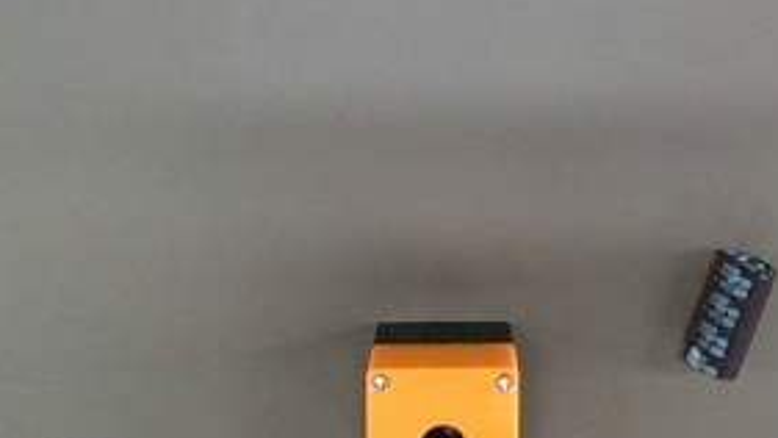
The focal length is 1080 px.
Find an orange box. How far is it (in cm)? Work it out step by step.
Location: (441, 381)
Opposite edges: (366, 424), (519, 424)
Size in the image = 519 - 366 = 153 px
Actual size ≈ 7.2 cm
Depth = focal length · actual size / size in the image = 1080 · 7.2 / 153 = 50.8 cm
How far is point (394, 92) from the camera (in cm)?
54.3
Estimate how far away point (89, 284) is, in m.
0.55
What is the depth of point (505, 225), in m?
0.56
